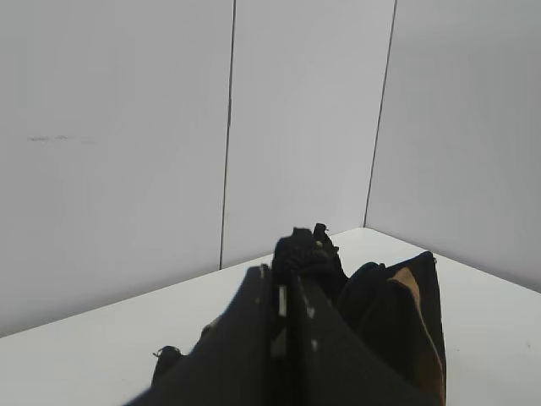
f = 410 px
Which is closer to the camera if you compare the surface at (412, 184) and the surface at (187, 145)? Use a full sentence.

Of the surface at (412, 184) and the surface at (187, 145), the lower depth value goes to the surface at (187, 145).

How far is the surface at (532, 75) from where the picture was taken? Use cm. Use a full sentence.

From the look of it, the surface at (532, 75) is 70.5 cm from the camera.

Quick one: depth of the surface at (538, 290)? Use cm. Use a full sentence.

The surface at (538, 290) appears at a camera distance of 73.8 cm.

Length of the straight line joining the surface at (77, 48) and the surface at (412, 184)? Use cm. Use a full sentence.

In the real scene, the surface at (77, 48) and the surface at (412, 184) are separated by 68.9 cm, point to point.

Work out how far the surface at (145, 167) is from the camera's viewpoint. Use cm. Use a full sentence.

The distance between the camera and the surface at (145, 167) comes out to 55.8 cm.

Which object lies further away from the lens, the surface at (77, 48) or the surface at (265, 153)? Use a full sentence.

Comparing how far the surface at (77, 48) and the surface at (265, 153) are from the camera, the farther is the surface at (265, 153).

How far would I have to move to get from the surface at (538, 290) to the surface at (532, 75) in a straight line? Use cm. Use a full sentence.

Taking depth into account, the surface at (538, 290) and the surface at (532, 75) are 37.2 cm apart.

